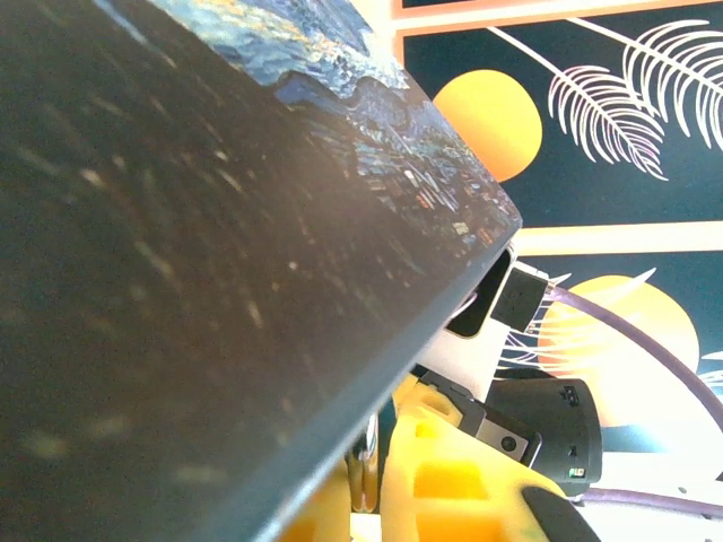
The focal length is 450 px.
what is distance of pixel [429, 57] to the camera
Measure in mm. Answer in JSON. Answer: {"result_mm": 693}
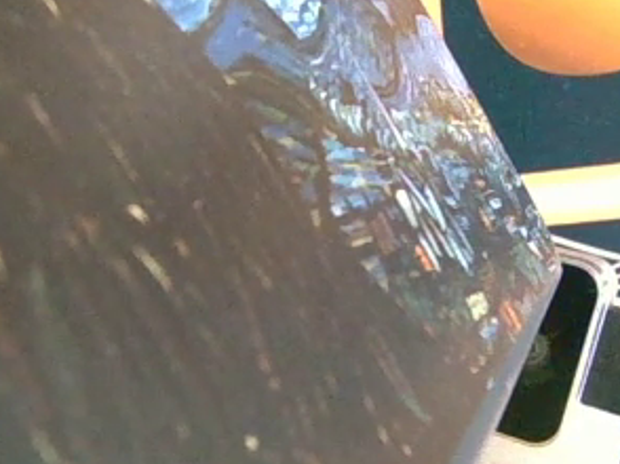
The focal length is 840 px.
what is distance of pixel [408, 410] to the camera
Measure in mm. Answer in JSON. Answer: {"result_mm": 81}
